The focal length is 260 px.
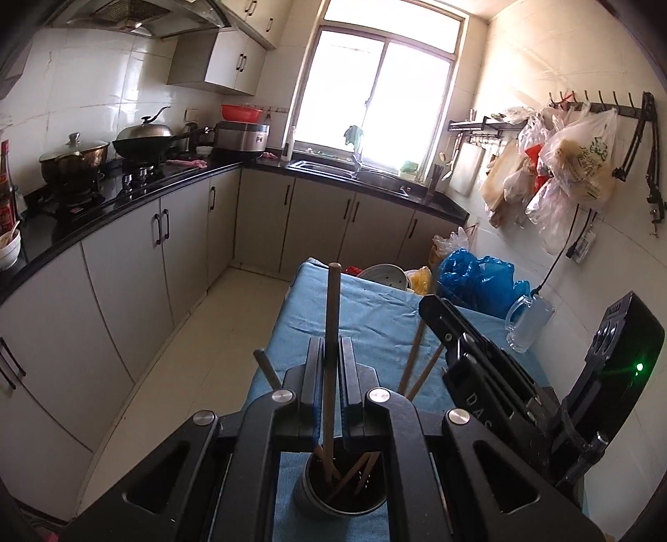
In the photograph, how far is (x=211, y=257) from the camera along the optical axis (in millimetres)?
1387

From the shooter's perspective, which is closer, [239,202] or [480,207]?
[480,207]

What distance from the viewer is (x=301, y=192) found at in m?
1.462

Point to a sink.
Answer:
(334, 169)

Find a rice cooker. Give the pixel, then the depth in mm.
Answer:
[242,140], 1283 mm

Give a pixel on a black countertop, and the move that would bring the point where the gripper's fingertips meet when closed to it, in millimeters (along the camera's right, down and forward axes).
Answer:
(138, 194), offset (-662, -323, 528)

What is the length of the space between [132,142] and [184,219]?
1.442ft

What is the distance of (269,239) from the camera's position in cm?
165.2

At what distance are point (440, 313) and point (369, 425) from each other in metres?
0.109

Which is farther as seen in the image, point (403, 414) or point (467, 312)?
point (467, 312)

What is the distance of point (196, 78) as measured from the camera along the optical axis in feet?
3.098

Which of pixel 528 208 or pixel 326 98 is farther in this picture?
pixel 326 98

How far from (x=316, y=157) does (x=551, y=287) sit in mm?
1762

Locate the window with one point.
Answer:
[375,88]

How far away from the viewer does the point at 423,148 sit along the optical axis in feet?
5.833

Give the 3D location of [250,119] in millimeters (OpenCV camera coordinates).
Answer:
(-581, -1142, 1516)

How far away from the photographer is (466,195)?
1.450m

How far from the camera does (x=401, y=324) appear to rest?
53.4cm

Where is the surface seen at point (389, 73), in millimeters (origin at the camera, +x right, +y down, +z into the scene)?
(458, -1614, 1500)

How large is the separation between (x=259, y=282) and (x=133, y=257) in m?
1.029

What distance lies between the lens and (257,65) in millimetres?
1391
